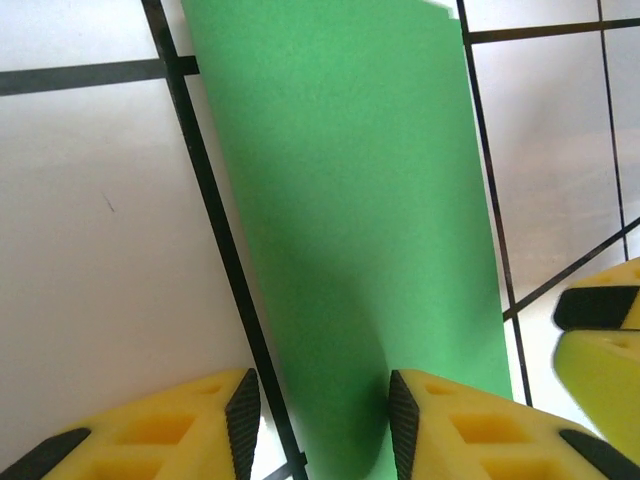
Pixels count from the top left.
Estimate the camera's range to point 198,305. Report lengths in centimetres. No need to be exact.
9 cm
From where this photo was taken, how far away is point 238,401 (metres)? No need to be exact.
0.08 m
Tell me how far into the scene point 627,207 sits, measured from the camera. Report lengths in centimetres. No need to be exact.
20 cm
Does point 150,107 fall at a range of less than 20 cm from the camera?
Yes
